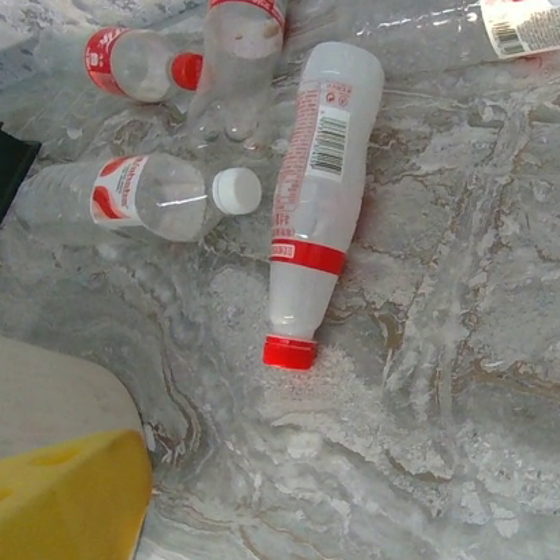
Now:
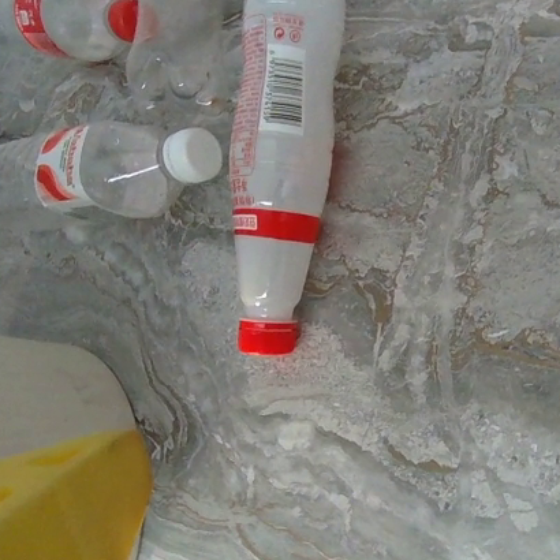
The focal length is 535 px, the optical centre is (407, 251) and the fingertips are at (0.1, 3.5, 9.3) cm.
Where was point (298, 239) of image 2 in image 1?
[327, 270]
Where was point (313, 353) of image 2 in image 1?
[327, 372]
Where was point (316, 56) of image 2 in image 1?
[357, 119]
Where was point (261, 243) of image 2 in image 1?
[295, 270]
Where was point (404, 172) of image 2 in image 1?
[422, 222]
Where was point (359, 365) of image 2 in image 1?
[369, 385]
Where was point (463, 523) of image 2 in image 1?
[452, 529]
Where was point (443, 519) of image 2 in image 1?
[434, 525]
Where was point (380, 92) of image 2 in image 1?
[406, 153]
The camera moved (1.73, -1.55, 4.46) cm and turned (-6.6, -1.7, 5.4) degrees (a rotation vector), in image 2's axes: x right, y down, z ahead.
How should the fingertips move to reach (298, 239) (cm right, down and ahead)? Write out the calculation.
Match in image 1: (327, 270)
Lens distortion: small
Corrected for the turn = (327, 270) rotated by (6.6, 1.7, -5.4) degrees = (342, 215)
Parallax in x = 342 - 298 = 44 px
Pixels from centre = 342 - 407 = -65 px
Depth = (focal length * move right - pixels from centre * move ahead) / parallax = (535 * 1.73 - (-65) * 4.46) / 44 = (925.55 - (-289.9)) / 44 = 1215.45 / 44 = 27.6 cm
Right of the camera = (x - centre x) * depth / focal length = (298 - 407) * 27.6 / 535 = -5.6 cm
Down from the camera = (y - centre y) * depth / focal length = (239 - 251) * 27.6 / 535 = -0.6 cm
Offset = (right, down, depth) - fingertips = (-5.6, -0.6, 27.6) - (0.1, 3.5, 9.3) = (-5.7, -4.1, 18.3) cm
Between the fingers? no
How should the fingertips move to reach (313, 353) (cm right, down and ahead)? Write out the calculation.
Match in image 1: (327, 372)
Lens distortion: small
Corrected for the turn = (327, 372) rotated by (6.6, 1.7, -5.4) degrees = (353, 314)
Parallax in x = 353 - 313 = 40 px
Pixels from centre = 353 - 407 = -54 px
Depth = (focal length * move right - pixels from centre * move ahead) / parallax = (535 * 1.73 - (-54) * 4.46) / 40 = (925.55 - (-240.84)) / 40 = 1166.39 / 40 = 29.2 cm
Right of the camera = (x - centre x) * depth / focal length = (313 - 407) * 29.2 / 535 = -5.1 cm
Down from the camera = (y - centre y) * depth / focal length = (353 - 251) * 29.2 / 535 = 5.6 cm
Offset = (right, down, depth) - fingertips = (-5.1, 5.6, 29.2) - (0.1, 3.5, 9.3) = (-5.2, 2.1, 19.9) cm
Between the fingers? no
